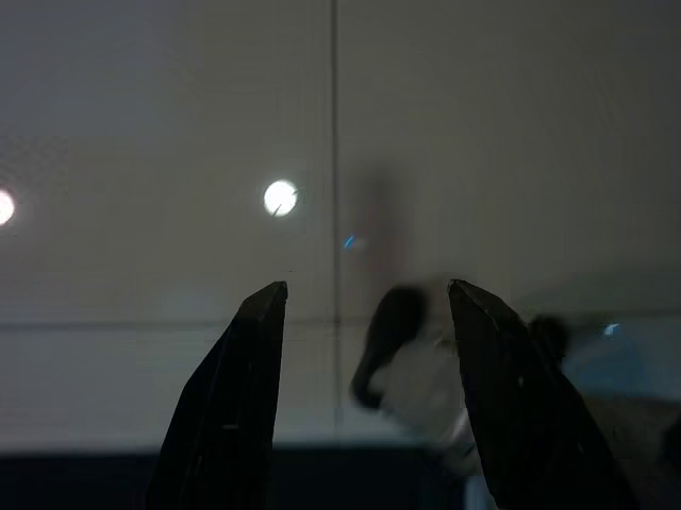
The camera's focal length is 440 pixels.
Operator: So how far away from us is point x=317, y=91 in this picture? (in meters)
Robot: 0.570
Operator: How far away from the viewer does point x=350, y=346 sit? (in meters)
Robot: 0.621
Operator: Could you estimate how far point x=581, y=407 is from the camera? (in meters)
Robot: 0.070
Operator: Tell me the distance from the camera to point x=324, y=214. (in meters)
Robot: 0.593
Operator: distance camera point x=502, y=342
(in meters)
Robot: 0.081
Operator: Quick check: how far is point x=261, y=317 from point x=324, y=214? (in meters)
Robot: 0.510
